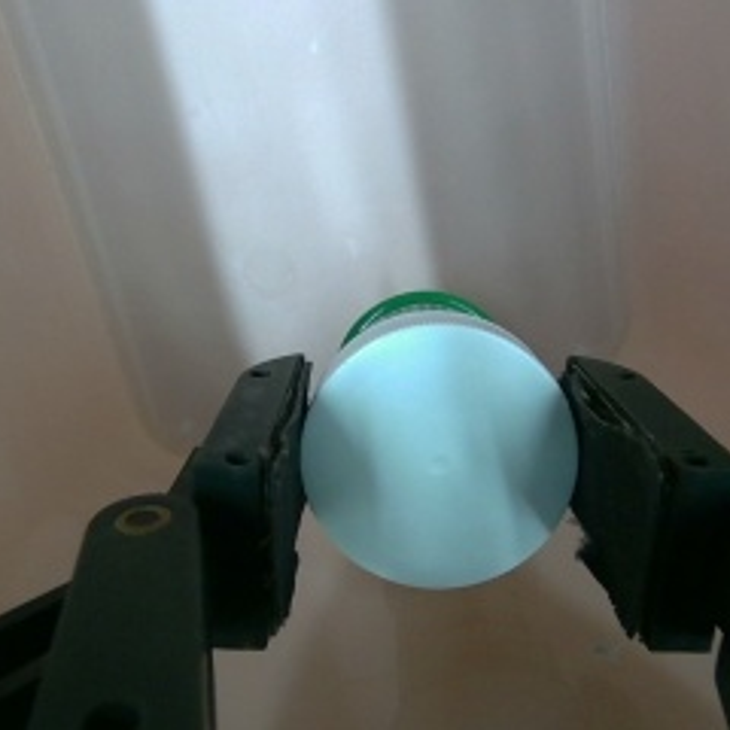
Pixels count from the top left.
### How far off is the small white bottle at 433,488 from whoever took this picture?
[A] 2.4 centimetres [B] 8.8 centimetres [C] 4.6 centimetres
B

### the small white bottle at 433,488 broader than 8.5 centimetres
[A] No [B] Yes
A

